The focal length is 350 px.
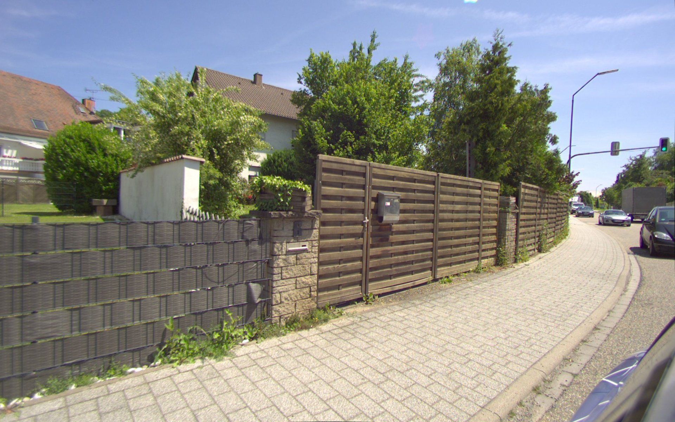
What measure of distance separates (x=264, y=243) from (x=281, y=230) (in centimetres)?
23

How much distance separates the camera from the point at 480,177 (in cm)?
850

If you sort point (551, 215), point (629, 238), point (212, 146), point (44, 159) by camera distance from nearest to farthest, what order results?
point (212, 146) → point (551, 215) → point (44, 159) → point (629, 238)

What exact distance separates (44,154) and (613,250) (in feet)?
67.6

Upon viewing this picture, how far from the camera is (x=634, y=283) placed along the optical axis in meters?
7.03

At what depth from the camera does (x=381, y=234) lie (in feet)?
16.6

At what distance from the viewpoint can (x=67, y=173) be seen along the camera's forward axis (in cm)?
1330

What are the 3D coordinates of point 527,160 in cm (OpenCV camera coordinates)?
(549, -126, 984)

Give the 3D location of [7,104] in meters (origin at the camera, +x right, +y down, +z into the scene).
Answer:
(-31.91, -9.62, 34.21)

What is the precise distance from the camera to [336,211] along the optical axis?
14.6 ft

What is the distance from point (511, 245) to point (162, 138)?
27.6ft

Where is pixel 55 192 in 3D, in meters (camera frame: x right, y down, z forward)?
(-10.83, -0.53, 13.61)

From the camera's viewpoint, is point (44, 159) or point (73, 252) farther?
point (44, 159)

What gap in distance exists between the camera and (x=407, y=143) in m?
13.2

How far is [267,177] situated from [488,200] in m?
5.48

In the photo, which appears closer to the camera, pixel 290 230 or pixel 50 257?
pixel 50 257

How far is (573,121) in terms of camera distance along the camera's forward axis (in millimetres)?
22443

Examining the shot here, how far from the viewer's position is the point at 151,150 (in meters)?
8.00

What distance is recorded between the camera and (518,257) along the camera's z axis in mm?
8297

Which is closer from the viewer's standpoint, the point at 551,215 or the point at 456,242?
the point at 456,242

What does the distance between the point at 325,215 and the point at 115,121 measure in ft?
24.2

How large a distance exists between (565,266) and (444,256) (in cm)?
379

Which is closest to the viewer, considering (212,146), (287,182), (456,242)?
(287,182)
